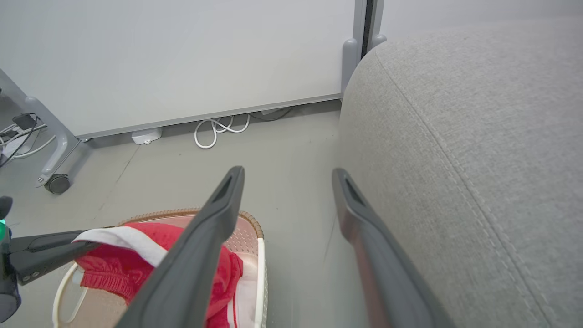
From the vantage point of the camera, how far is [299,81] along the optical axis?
26.59 inches

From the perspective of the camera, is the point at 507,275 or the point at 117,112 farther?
the point at 117,112

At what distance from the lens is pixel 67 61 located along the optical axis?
56.5cm

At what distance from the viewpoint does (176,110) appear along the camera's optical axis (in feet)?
2.32

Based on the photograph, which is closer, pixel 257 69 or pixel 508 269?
pixel 508 269

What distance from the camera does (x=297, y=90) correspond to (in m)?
0.70

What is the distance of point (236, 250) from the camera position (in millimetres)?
457

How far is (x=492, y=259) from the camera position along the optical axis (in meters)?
0.13

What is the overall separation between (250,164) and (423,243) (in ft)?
1.77

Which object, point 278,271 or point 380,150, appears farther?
point 278,271

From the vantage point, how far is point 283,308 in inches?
16.11

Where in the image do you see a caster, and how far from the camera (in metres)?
(57, 182), 0.657 metres

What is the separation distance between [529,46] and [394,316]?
33.5 cm

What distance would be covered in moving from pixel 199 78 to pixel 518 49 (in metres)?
0.67

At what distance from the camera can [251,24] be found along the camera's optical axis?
0.55 metres

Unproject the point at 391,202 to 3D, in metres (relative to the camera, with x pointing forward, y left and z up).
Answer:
(0.222, -0.103, -0.041)

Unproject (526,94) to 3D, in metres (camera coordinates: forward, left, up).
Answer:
(0.177, -0.201, 0.058)

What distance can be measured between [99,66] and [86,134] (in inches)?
11.55
